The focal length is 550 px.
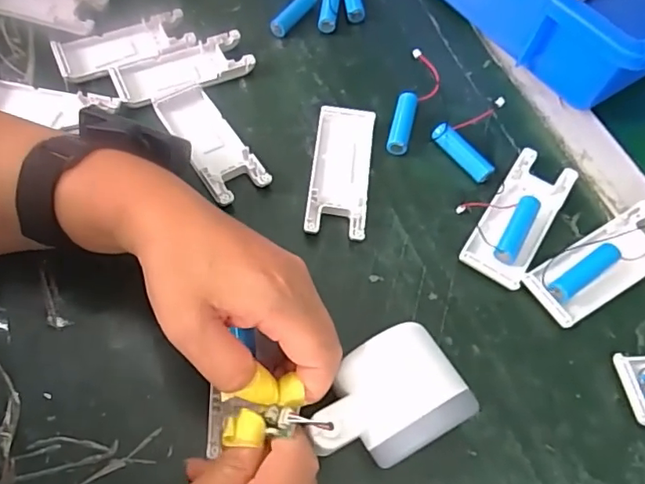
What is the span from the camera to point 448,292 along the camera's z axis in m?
0.35

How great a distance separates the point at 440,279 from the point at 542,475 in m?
0.12

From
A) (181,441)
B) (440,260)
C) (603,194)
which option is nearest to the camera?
(181,441)

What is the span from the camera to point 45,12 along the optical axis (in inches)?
16.64

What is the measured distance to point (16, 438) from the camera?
282mm

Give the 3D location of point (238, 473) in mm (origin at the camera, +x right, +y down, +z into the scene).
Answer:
(-38, 104, 245)

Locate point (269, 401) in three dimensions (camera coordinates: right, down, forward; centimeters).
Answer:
(-2.6, 7.8, 26.7)

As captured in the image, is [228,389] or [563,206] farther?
[563,206]

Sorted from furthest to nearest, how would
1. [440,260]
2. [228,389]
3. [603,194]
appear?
[603,194] → [440,260] → [228,389]

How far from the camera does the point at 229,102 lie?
411mm

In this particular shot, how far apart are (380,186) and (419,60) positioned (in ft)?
0.35

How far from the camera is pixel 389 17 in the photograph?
0.47m

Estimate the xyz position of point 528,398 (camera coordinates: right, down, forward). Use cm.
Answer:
(11.7, 9.0, 33.0)

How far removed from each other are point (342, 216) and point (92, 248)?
0.524 feet

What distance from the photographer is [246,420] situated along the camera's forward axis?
263mm

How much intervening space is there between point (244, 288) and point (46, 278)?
15.6 cm

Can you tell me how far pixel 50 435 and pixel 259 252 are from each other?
157mm

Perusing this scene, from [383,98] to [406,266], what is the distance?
5.34 inches

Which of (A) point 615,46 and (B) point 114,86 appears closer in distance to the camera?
(A) point 615,46

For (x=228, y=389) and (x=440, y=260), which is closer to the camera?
(x=228, y=389)

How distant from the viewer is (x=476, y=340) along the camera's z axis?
1.127ft

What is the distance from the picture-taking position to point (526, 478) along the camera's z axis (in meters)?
0.31

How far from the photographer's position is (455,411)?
0.27 metres
